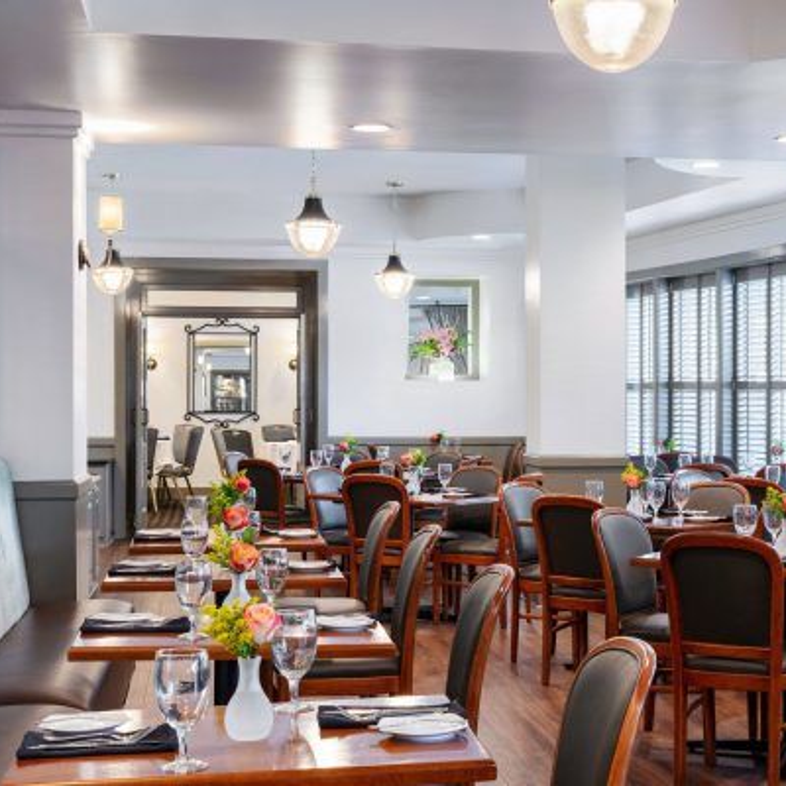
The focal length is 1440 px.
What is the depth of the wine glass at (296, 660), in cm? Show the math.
Edges: (295, 609), (295, 725)
Physical span ~ 21.6 cm
Span in the image = 725 - 609 = 116 px
Distance = focal length * physical span / span in the image = 1440 * 21.6 / 116 = 268.1 cm
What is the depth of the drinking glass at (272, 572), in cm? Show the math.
Edges: (274, 547), (270, 603)
Physical span ~ 14.4 cm
Span in the image = sqrt((274 - 270)**2 + (603 - 547)**2) = 56 px
Distance = focal length * physical span / span in the image = 1440 * 14.4 / 56 = 370.3 cm
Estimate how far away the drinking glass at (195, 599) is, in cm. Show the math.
Edges: (193, 557), (193, 641)
Physical span ~ 20.7 cm
Span in the image = 641 - 557 = 84 px
Distance = focal length * physical span / span in the image = 1440 * 20.7 / 84 = 354.9 cm
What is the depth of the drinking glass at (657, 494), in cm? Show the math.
Edges: (654, 476), (654, 517)
Physical span ~ 19.0 cm
Span in the image = 517 - 476 = 41 px
Distance = focal length * physical span / span in the image = 1440 * 19.0 / 41 = 667.3 cm
